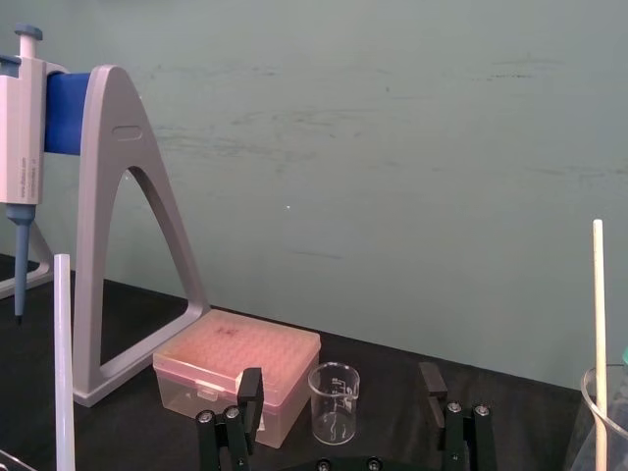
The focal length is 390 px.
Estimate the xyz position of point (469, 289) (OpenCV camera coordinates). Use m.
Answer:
(0.250, 0.079, 0.635)

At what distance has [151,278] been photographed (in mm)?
934

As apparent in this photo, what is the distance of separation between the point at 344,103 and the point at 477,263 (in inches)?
13.14

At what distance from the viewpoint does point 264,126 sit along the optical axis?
0.69 m

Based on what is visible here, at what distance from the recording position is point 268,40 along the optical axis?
63.8cm

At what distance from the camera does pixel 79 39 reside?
2.585ft

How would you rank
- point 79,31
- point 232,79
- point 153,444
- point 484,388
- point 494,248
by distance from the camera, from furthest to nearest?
1. point 79,31
2. point 232,79
3. point 494,248
4. point 484,388
5. point 153,444

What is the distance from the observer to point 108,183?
31.1 cm

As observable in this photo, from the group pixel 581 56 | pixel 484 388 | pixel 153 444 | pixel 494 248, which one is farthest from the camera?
pixel 494 248

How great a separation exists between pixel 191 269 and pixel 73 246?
30.61 inches

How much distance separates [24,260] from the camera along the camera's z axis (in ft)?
1.09

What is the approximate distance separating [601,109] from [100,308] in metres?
0.62

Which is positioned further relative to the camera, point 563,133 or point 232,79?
point 232,79

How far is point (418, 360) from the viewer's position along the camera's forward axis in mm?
379

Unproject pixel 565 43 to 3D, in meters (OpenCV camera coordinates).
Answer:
(0.319, -0.255, 0.492)

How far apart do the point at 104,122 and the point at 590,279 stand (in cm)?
64.1

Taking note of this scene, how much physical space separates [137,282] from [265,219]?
0.43 meters

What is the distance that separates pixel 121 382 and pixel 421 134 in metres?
0.51

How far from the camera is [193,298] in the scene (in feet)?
1.44

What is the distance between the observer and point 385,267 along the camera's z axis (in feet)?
2.23

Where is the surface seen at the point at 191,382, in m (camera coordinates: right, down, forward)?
(-0.097, 0.109, 0.297)

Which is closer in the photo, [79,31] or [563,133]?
[563,133]

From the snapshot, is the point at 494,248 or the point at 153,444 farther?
the point at 494,248
